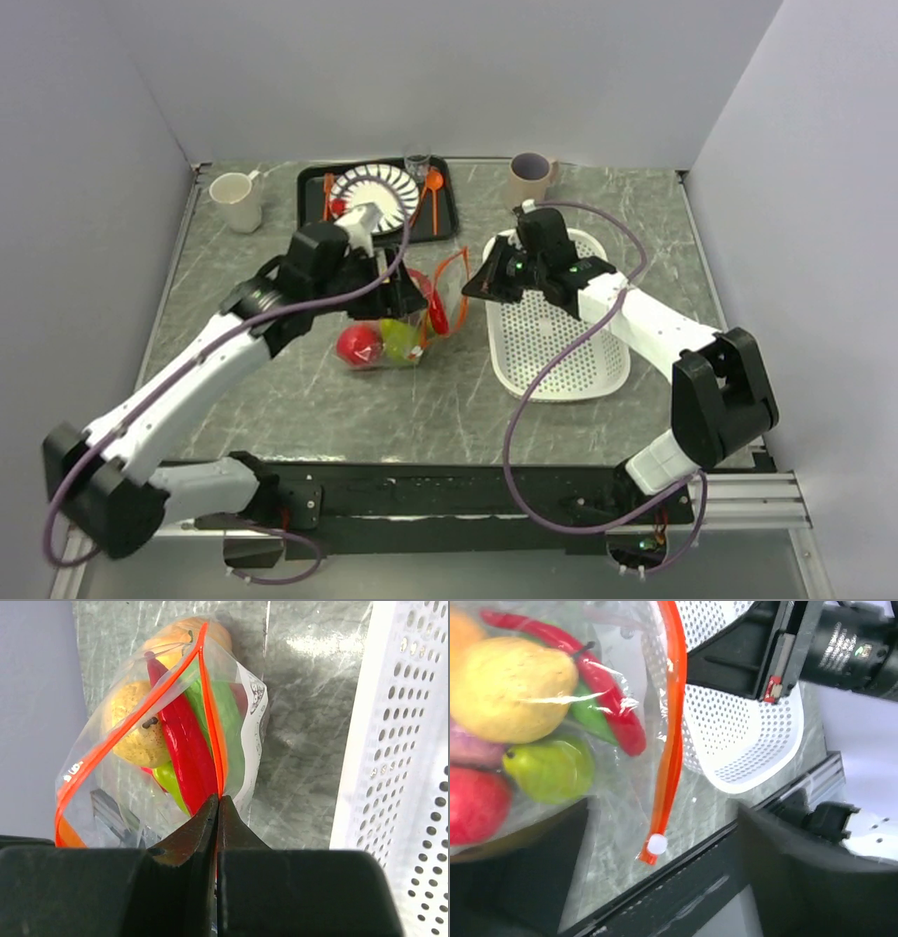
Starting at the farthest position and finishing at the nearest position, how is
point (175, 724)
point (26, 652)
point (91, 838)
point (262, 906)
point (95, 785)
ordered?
point (91, 838) → point (95, 785) → point (26, 652) → point (175, 724) → point (262, 906)

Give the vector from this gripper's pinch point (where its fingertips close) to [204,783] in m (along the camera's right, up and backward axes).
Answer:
(-0.012, 0.007, -0.040)

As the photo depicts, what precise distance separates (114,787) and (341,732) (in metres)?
0.542

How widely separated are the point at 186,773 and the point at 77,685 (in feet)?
1.933

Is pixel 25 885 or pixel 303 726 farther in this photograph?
pixel 303 726

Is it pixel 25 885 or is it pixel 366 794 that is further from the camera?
pixel 366 794

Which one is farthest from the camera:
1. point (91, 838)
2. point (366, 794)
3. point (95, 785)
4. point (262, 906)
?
point (91, 838)

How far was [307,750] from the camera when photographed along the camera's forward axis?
0.264m

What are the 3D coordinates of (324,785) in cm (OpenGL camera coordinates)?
(9.0, -1.7, -26.0)

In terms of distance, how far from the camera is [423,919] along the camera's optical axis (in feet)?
0.726

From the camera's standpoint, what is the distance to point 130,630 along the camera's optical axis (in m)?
0.428

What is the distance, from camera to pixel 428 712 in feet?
0.594

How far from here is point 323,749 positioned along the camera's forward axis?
0.825 ft

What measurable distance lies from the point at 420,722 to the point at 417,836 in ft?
0.293

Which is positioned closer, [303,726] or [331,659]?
[331,659]

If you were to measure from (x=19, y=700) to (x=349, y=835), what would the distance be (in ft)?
2.226

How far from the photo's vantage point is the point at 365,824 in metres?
0.175

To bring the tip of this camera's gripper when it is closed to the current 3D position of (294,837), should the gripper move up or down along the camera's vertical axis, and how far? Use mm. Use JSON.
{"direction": "down", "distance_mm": 57}

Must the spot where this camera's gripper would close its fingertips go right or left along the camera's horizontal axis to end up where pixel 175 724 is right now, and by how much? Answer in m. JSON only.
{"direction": "left", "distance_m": 0.032}

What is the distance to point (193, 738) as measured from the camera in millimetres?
187

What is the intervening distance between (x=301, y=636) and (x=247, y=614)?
2.68 inches

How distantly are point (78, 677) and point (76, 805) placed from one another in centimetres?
32.6

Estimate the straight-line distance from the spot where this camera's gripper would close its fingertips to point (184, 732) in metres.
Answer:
0.063

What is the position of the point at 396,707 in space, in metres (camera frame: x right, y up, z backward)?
(0.094, 0.034, -0.153)

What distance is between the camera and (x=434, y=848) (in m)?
0.203

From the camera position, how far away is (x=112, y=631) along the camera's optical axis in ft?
1.536

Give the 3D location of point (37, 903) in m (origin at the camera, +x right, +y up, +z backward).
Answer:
(-0.021, -0.015, -0.030)
